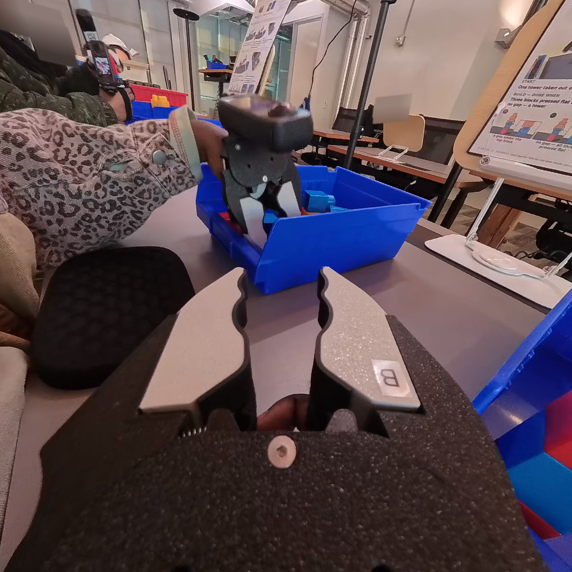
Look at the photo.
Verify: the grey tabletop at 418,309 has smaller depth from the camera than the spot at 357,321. nope
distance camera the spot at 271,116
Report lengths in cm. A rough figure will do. The camera is 19 cm from the spot at 271,116.
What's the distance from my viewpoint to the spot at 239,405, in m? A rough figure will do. 0.08 m or so.
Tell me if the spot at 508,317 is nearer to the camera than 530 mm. yep
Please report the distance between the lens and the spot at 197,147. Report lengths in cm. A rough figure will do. Estimated at 29 cm.
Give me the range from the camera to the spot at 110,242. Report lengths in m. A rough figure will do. The camera is 0.33 m from the spot at 110,242.
